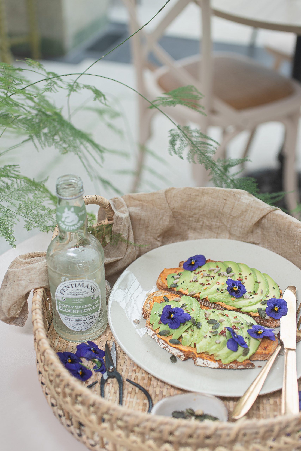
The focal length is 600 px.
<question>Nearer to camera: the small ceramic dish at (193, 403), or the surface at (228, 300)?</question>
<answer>The small ceramic dish at (193, 403).</answer>
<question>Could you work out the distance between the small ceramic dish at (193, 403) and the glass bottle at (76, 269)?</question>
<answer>Approx. 19.5cm.</answer>
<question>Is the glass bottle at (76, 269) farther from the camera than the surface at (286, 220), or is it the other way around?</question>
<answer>The surface at (286, 220).</answer>
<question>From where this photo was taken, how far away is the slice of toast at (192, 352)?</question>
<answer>Approx. 68.5cm.</answer>
